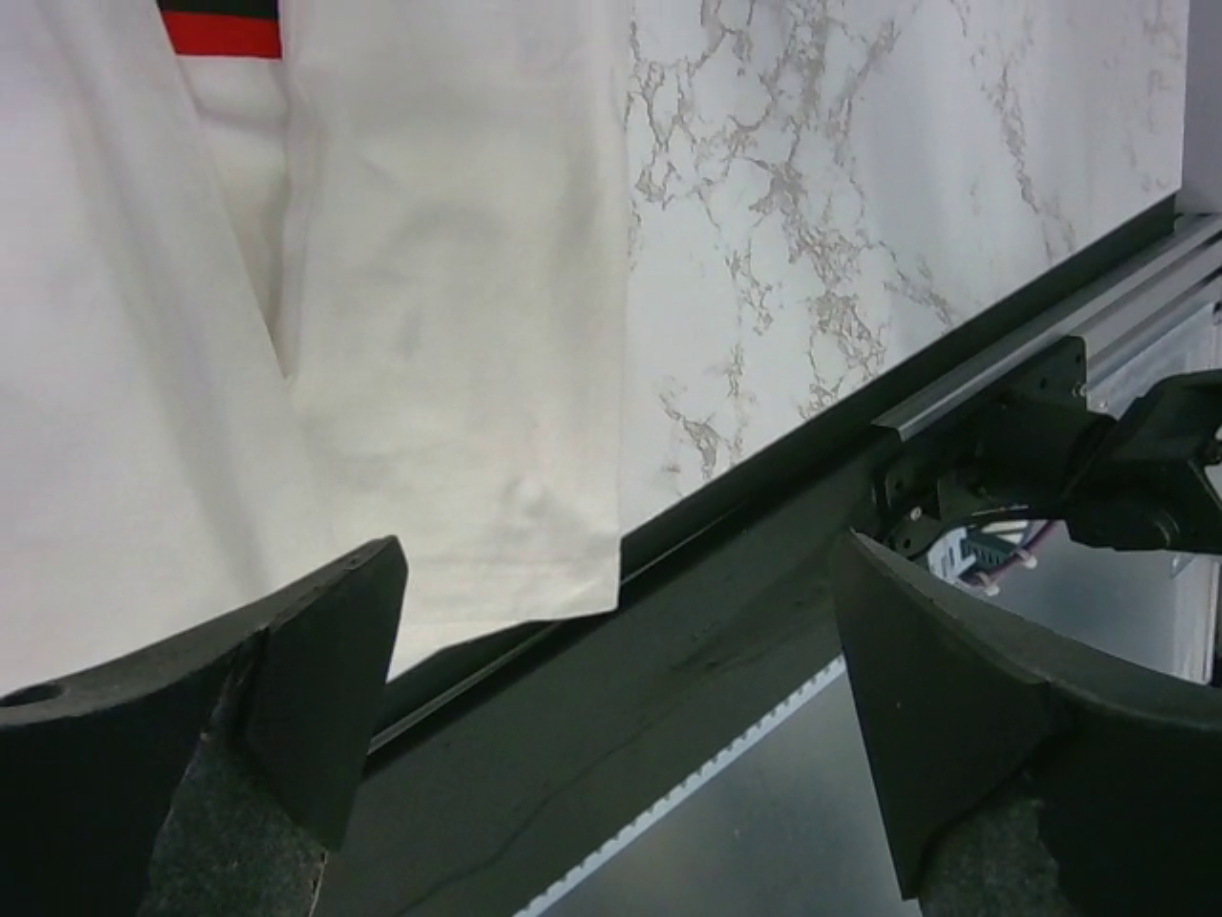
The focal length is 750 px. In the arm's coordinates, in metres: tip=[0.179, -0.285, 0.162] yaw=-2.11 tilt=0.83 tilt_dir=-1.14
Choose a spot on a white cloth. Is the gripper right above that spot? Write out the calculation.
White cloth: pixel (180, 478)
Going straight down, the gripper lands at: (402, 434)
Error right in the picture ≈ -0.073 m
Error up in the picture ≈ -0.007 m
Picture right, in the arm's axes = (cos(yaw), sin(yaw)) = (cos(-2.11), sin(-2.11)) = (-0.513, -0.858)
Picture up, in the arm's axes = (-sin(yaw), cos(yaw)) = (0.858, -0.513)
Move = error right × picture right + error up × picture up = -0.073 × (-0.513, -0.858) + (-0.007) × (0.858, -0.513) = (0.031, 0.066) m
New position = tip + move = (0.179, -0.285) + (0.031, 0.066) = (0.210, -0.219) m
Distance to move = √(0.031² + 0.066²) = 0.073 m
Lined up (within 0.02 m)? 0.073 ≥ 0.02, so no
